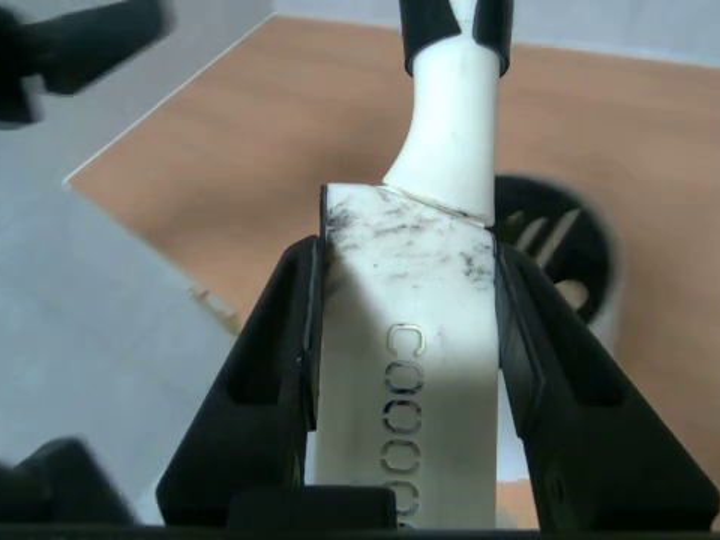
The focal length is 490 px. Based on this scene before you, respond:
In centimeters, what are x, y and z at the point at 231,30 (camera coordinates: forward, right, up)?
(105.7, -27.8, 51.9)

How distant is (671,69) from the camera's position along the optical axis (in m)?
0.617

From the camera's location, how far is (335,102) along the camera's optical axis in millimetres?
834

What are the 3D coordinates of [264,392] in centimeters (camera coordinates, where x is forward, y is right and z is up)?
(8.7, -1.7, -2.2)

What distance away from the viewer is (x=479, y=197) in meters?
0.127

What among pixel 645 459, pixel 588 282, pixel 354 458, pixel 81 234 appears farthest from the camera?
pixel 81 234

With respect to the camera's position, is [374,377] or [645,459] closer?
[645,459]

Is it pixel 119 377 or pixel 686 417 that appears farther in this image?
pixel 119 377

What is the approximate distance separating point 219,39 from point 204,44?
0.119 feet

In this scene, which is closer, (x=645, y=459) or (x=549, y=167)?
(x=645, y=459)

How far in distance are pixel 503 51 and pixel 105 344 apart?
1197 mm

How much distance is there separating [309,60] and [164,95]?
1.033 feet

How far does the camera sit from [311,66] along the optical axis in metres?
0.945

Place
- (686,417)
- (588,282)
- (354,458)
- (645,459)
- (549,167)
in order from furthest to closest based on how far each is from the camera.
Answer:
(549,167) > (686,417) > (588,282) > (354,458) > (645,459)

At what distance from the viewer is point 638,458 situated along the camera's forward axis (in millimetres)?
71

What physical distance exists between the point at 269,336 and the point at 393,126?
0.680 m

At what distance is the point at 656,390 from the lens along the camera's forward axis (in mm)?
396

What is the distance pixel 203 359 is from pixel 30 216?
1.848ft

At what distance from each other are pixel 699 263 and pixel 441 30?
438 mm

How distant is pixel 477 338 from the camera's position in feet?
0.389

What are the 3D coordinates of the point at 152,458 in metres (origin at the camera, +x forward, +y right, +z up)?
(1.338, -0.567, -0.514)

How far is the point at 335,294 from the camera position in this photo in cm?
11.9

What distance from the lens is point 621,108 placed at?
60.3 centimetres
